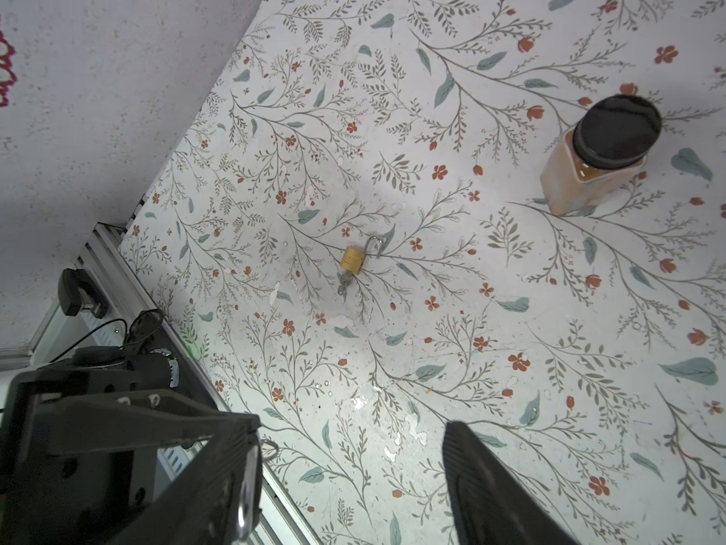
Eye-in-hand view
From the viewpoint of this photo, the spot at <336, 149> is 38.8 cm away.
In this image, the depth of the spot at <234, 199> is roughly 43.3 cm.
The range from the camera to the spot at <111, 181> is 51.0 cm.
